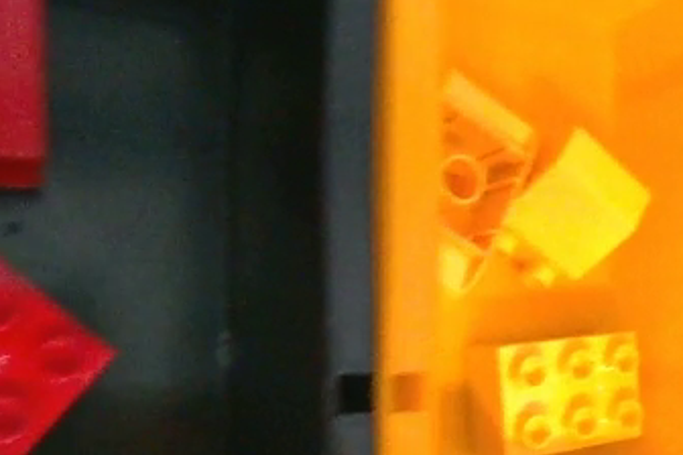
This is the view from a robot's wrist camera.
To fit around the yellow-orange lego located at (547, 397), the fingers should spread 3.2 cm.
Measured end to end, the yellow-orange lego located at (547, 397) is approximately 5.0 cm.
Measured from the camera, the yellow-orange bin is 25.0 cm away.
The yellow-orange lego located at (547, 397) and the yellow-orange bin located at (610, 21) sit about 12.1 cm from each other.
